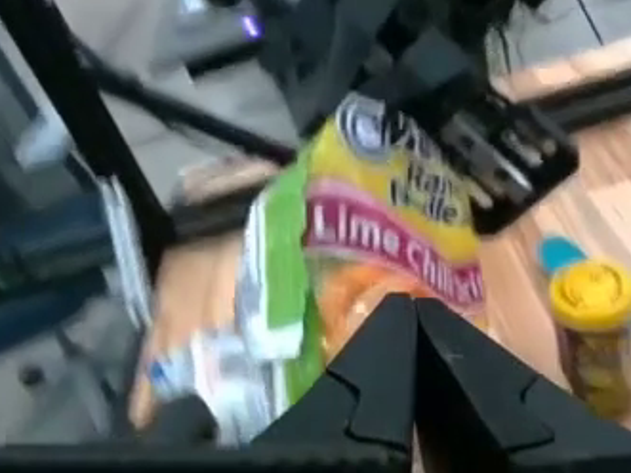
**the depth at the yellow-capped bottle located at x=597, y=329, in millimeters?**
Roughly 349mm.

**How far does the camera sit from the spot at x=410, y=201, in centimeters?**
Close to 18.6cm.

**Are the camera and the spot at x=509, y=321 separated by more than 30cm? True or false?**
True

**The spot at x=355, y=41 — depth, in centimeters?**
It's about 20.8cm away.

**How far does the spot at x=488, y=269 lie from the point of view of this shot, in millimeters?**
Around 550mm.

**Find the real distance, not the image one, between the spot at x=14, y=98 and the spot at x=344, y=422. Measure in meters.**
About 1.636m.

